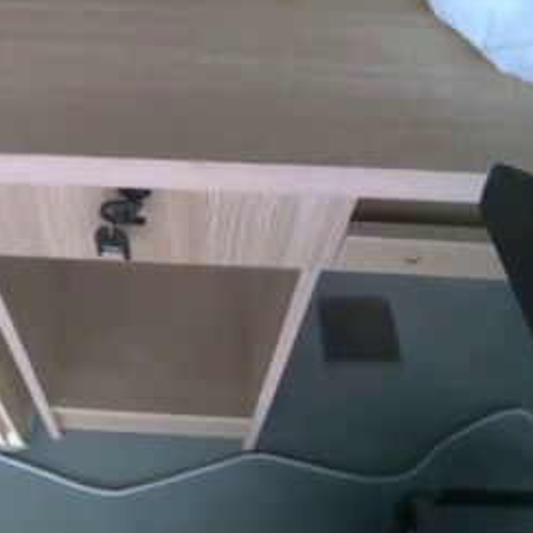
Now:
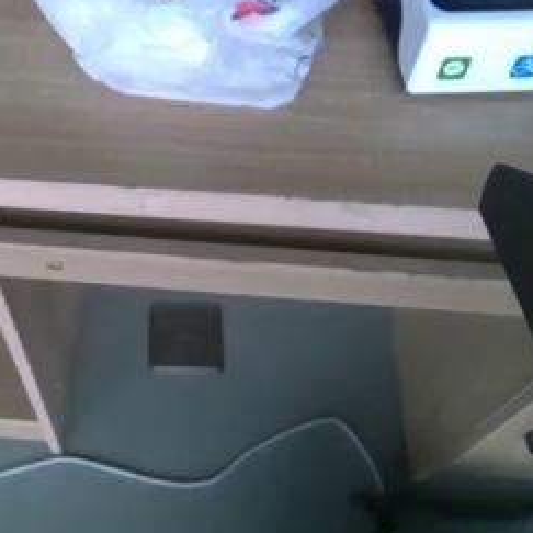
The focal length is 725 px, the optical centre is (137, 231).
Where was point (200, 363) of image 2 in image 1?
[377, 356]
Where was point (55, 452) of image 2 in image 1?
[247, 449]
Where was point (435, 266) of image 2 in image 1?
out of view
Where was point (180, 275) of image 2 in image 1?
hidden
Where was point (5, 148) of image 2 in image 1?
[440, 141]
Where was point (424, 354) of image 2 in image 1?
out of view
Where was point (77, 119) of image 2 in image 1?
[500, 111]
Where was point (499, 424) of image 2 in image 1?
out of view
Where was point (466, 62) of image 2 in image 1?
out of view
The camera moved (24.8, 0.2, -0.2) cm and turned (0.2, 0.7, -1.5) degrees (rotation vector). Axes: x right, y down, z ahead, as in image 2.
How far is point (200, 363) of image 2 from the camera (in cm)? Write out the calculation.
Same point in image 1: (377, 356)
Lens distortion: small
With the camera's turn undone = (377, 356) rotated by (-0.2, -0.7, 1.5) degrees = (364, 364)
Disparity in x = 364 - 200 = 164 px
Pixels from centre = 364 - 137 = 227 px
Depth = (focal length * move right - pixels from centre * move ahead) / disparity = (725 * 24.8 - 227 * (-0.2)) / 164 = (17980 - (-45.4)) / 164 = 18025.4 / 164 = 109.9 cm
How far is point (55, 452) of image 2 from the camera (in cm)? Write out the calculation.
Same point in image 1: (247, 449)
Lens distortion: small
With the camera's turn undone = (247, 449) rotated by (-0.2, -0.7, 1.5) degrees = (232, 454)
Disparity in x = 232 - 55 = 177 px
Pixels from centre = 232 - 137 = 95 px
Depth = (focal length * move right - pixels from centre * move ahead) / disparity = (725 * 24.8 - 95 * (-0.2)) / 177 = (17980 - (-19)) / 177 = 17999 / 177 = 101.7 cm
